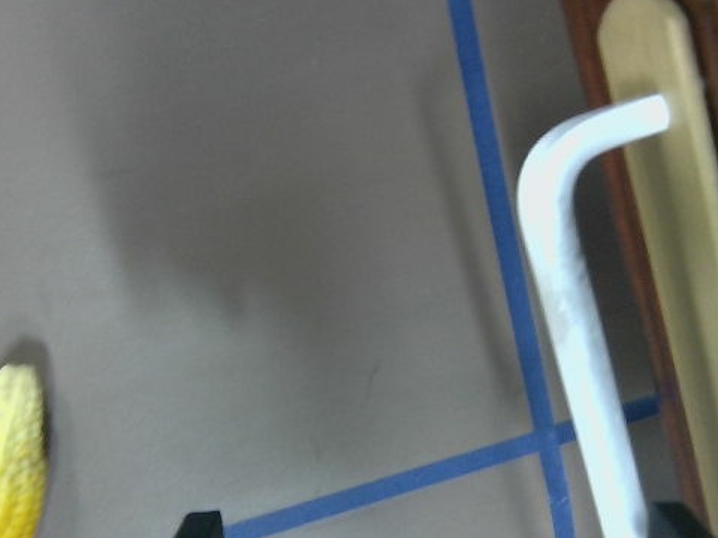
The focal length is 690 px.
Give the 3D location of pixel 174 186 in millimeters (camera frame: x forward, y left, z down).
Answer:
(266, 70, -32)

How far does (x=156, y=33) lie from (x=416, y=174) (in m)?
0.112

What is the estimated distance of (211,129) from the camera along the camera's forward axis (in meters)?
0.266

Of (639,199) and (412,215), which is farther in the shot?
(412,215)

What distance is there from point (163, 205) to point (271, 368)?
0.253 feet

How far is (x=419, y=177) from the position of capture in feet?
0.927

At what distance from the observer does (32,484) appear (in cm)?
24.7

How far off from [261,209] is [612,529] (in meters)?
0.171

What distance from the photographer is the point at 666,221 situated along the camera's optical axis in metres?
0.151

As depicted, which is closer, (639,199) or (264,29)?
(639,199)

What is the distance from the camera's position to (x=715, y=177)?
0.131 metres

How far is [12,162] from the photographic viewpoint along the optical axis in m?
0.254

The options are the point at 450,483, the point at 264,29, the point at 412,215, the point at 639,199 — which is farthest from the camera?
the point at 450,483

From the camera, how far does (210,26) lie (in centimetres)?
26.1

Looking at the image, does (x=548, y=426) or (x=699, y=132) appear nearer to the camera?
(x=699, y=132)

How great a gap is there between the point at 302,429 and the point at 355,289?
6.3cm

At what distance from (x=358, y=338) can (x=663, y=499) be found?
172 mm

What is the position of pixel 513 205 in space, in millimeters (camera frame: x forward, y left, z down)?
(292, -65, -27)

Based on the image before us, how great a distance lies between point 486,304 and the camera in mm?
296

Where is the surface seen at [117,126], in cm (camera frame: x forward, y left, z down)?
(25.9, 8.9, -5.3)

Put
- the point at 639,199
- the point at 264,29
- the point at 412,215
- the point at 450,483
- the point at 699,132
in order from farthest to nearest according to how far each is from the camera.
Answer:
the point at 450,483 → the point at 412,215 → the point at 264,29 → the point at 639,199 → the point at 699,132

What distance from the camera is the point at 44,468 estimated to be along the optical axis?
10.03 inches

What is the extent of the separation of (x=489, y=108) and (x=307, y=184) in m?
0.081
